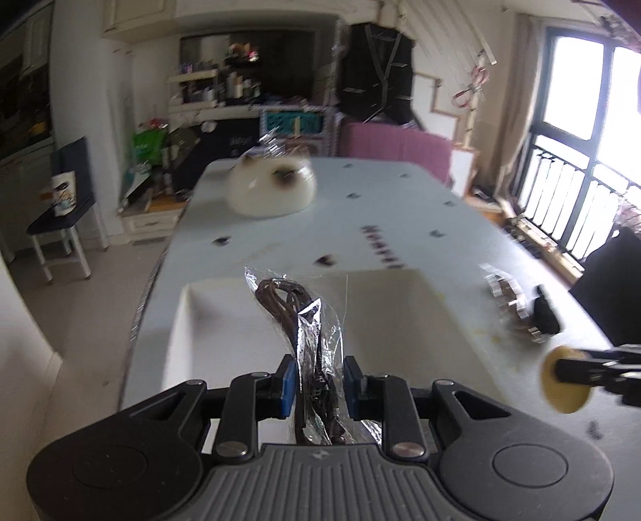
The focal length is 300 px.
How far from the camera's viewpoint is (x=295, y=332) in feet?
0.51

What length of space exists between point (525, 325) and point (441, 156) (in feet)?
5.65

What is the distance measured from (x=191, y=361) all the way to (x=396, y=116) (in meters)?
1.89

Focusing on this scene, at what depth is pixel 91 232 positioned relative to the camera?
1659mm

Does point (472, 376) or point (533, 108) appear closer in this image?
point (472, 376)

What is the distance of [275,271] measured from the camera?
415mm

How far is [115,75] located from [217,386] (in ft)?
7.17

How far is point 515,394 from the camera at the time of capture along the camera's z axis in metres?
0.27

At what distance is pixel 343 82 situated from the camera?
1.44m

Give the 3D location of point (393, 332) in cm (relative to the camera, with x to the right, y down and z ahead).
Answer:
(8.4, 4.4, 33.2)

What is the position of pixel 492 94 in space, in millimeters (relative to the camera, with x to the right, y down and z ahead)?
(1619, -1853, 1983)

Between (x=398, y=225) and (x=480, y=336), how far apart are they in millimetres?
295

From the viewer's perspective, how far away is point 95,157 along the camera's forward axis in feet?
4.52

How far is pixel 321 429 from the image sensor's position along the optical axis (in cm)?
13.1

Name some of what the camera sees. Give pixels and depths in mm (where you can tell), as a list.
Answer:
- dark stool (52, 221)
- white tray (421, 305): 345 mm

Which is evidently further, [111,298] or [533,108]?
[533,108]

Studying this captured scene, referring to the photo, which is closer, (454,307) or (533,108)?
(454,307)

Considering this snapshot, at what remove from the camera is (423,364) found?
0.976ft
